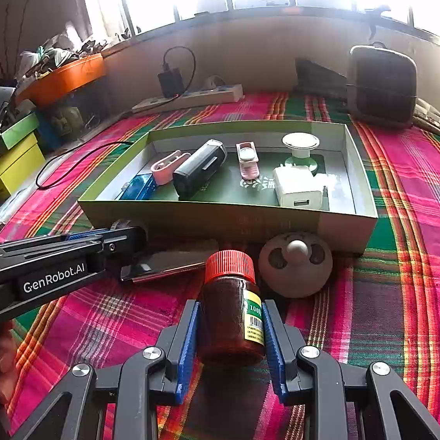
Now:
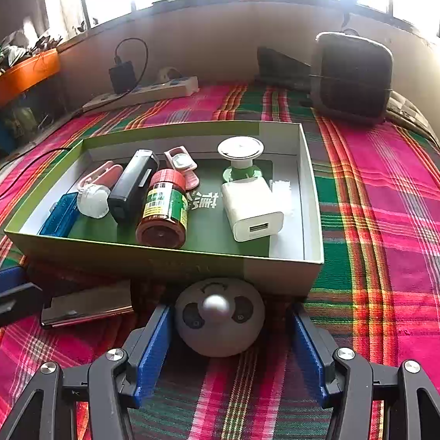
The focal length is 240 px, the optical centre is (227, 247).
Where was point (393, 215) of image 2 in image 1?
[424, 200]
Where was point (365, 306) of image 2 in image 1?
[408, 262]
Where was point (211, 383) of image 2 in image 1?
[292, 320]
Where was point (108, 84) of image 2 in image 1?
[157, 88]
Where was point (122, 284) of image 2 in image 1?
[208, 240]
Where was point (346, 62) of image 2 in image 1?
[377, 73]
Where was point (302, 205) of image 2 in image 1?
[352, 187]
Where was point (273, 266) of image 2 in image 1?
[341, 221]
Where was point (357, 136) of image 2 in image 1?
[389, 138]
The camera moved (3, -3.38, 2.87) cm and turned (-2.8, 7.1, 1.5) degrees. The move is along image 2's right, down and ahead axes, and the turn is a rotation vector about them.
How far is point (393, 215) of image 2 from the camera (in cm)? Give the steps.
In image 1: (424, 200)
Lens distortion: too large to triangulate
Depth ≈ 16.5 cm
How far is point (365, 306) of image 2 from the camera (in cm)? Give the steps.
In image 1: (408, 262)
Lens distortion: too large to triangulate
Depth ≈ 12.2 cm
